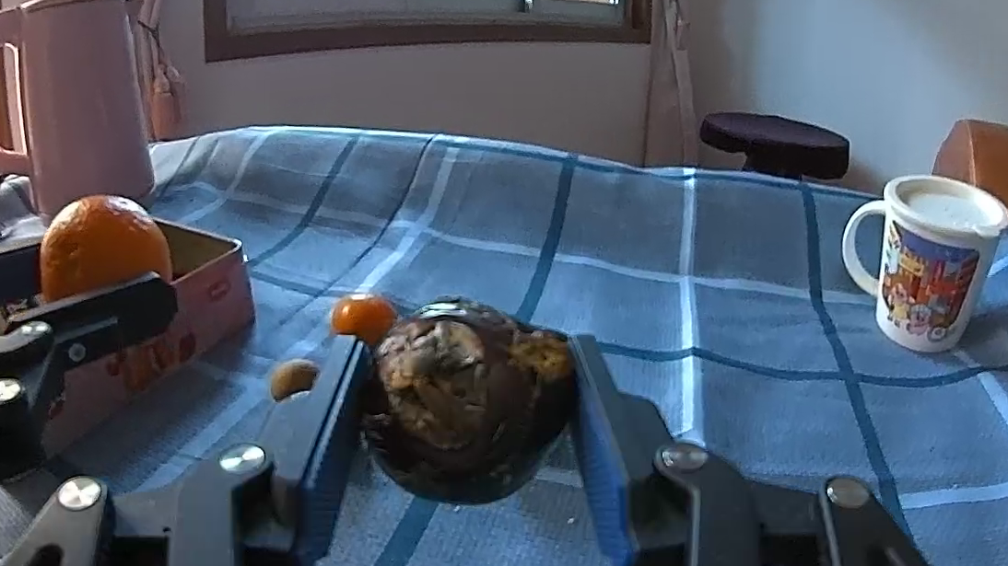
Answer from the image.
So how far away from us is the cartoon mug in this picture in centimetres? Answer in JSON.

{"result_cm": 24.3}

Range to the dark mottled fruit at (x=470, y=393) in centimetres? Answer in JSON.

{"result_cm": 9.5}

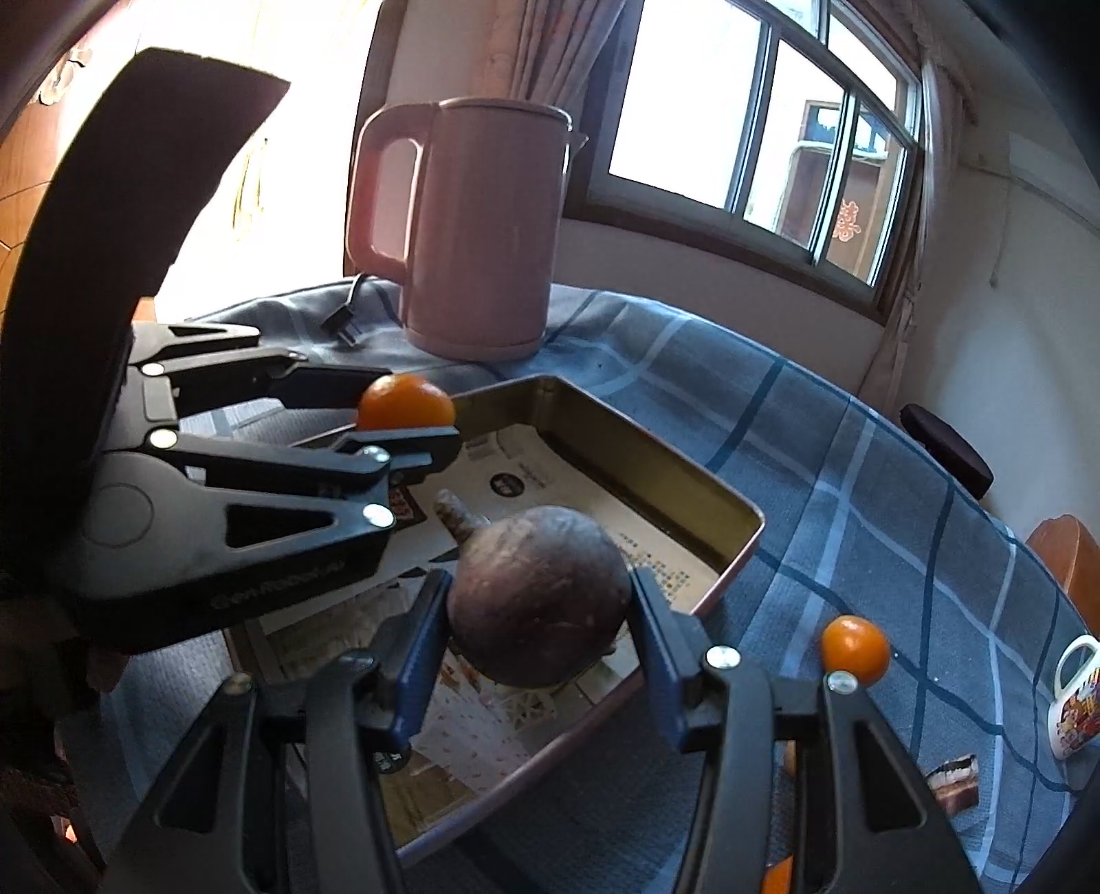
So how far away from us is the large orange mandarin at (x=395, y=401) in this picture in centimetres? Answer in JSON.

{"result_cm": 14.9}

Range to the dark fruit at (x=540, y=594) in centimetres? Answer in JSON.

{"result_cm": 8.9}

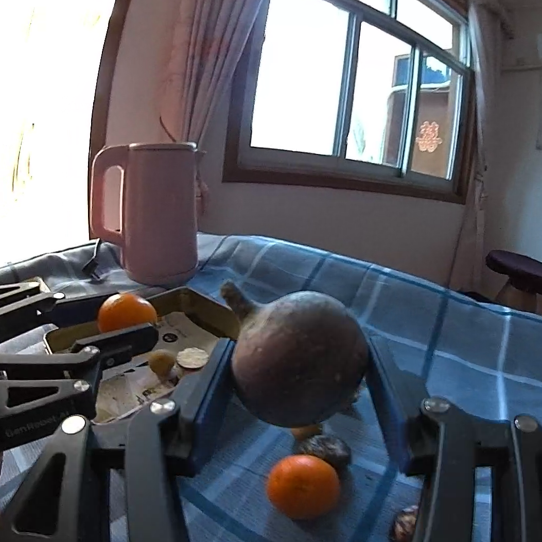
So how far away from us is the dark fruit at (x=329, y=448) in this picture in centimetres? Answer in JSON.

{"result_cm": 20.5}

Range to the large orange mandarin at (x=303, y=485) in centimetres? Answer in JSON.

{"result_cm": 15.9}

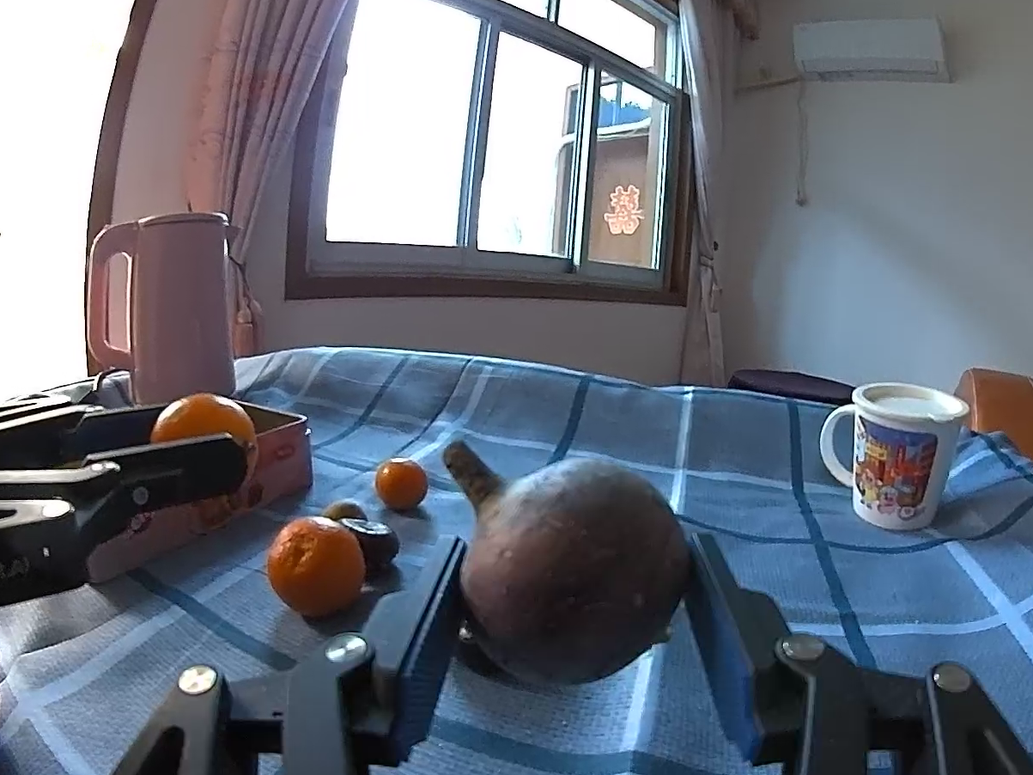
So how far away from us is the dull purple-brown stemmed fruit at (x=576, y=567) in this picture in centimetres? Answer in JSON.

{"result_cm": 8.9}

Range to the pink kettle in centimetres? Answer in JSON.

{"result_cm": 45.7}

